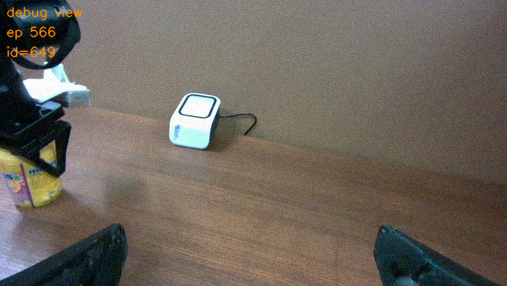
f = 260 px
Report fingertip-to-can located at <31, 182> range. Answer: about 36.5 cm
